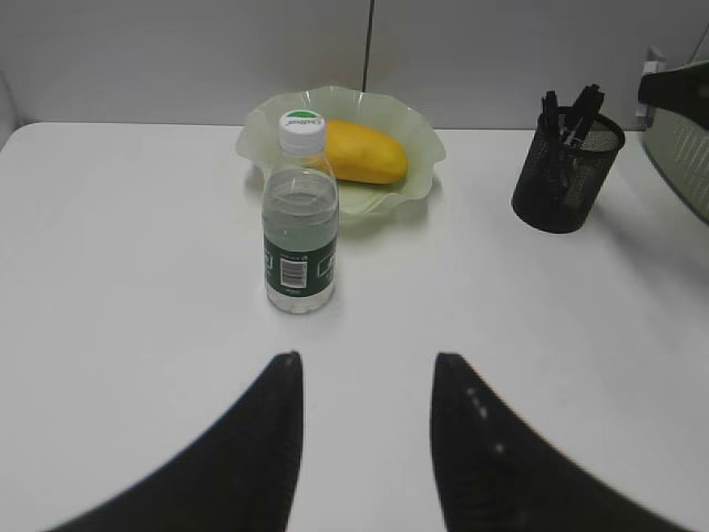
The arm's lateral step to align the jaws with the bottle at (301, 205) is 0.043 meters left.
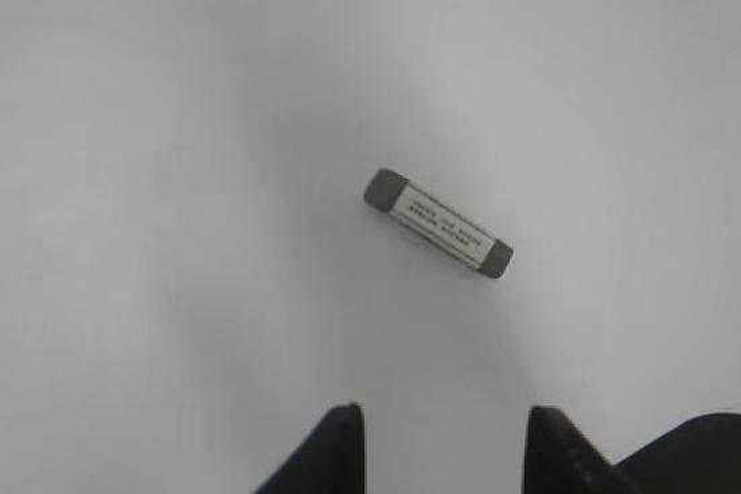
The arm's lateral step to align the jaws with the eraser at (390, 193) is 0.020 meters left.
